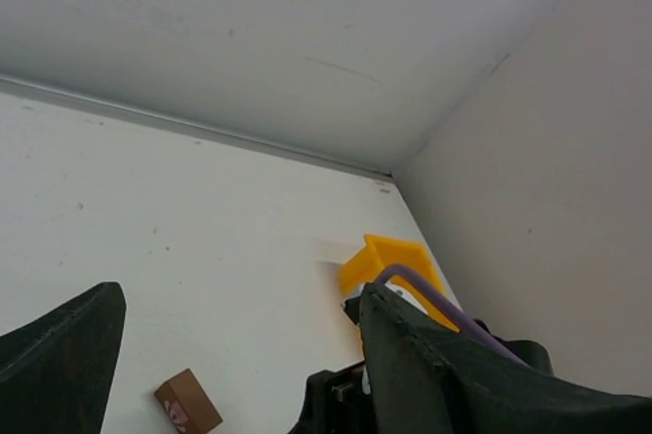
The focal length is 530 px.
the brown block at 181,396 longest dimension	5.6cm.
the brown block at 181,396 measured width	3.6cm.
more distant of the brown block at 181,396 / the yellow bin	The yellow bin.
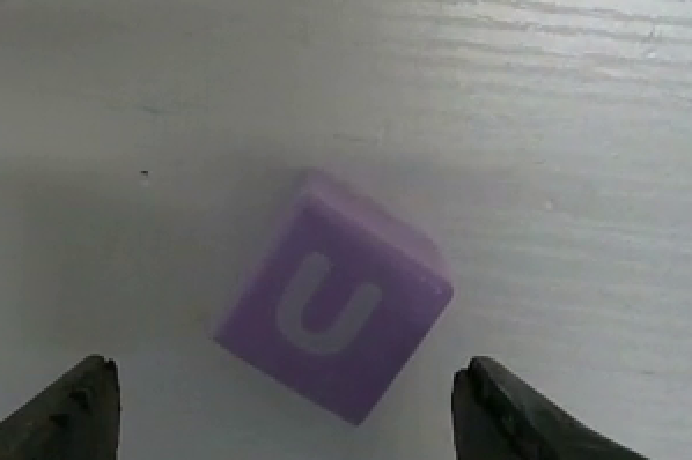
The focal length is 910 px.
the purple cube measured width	3.4cm.
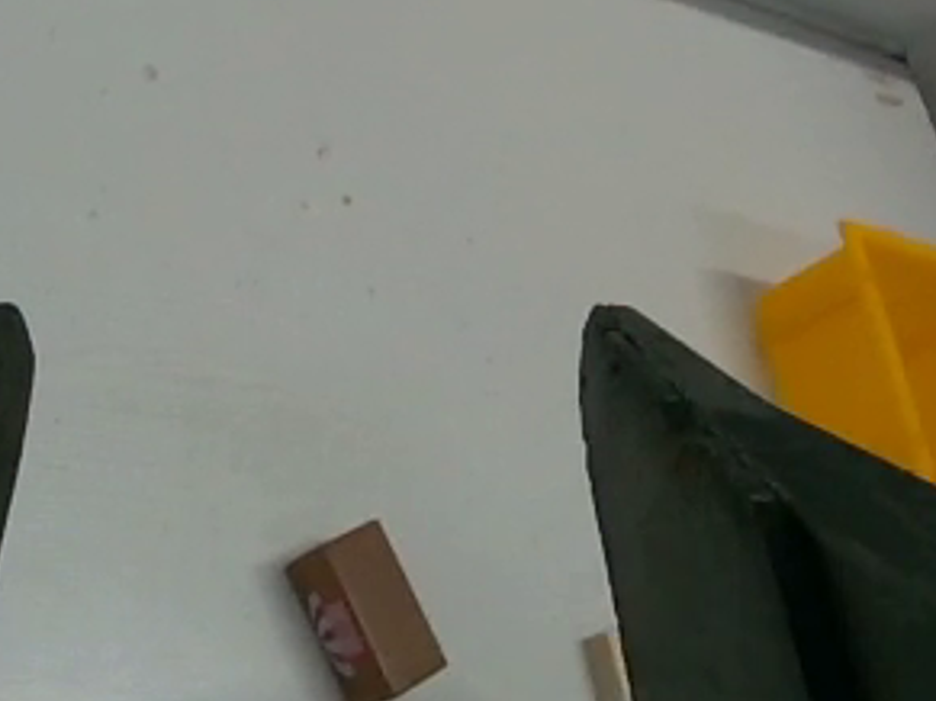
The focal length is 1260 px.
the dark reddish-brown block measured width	3.6cm.
